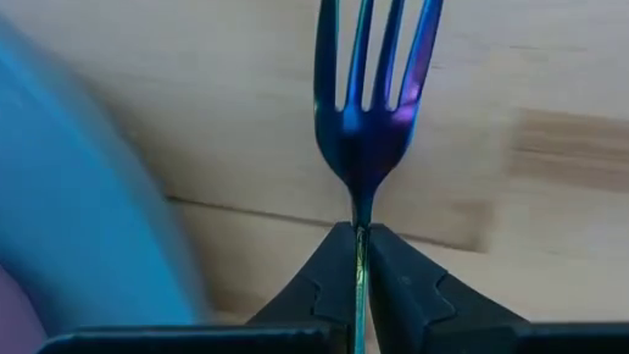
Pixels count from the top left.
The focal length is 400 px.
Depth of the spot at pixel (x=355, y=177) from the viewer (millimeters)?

100 millimeters

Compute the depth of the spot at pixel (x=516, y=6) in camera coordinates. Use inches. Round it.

3 inches

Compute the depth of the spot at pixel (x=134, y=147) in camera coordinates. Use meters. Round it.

0.12 meters

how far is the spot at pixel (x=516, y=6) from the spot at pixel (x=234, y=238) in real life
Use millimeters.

103 millimeters

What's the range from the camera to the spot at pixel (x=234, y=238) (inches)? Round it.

5 inches

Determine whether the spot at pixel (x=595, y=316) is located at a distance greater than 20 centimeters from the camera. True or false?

false

